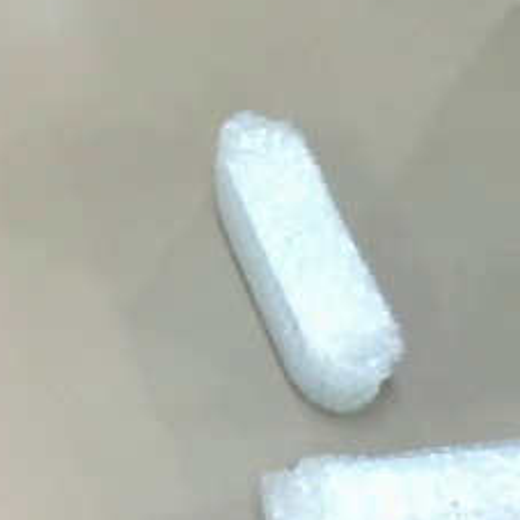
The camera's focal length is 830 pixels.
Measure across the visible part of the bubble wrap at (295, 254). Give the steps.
Actual size: about 18.1 cm
Endpoints: (229, 119), (368, 403)
Apparent size = sqrt((368 - 229)^2 + (403 - 119)^2) = 316 px
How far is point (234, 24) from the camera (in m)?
0.601
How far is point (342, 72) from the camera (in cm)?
59.2
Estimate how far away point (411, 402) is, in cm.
49.7
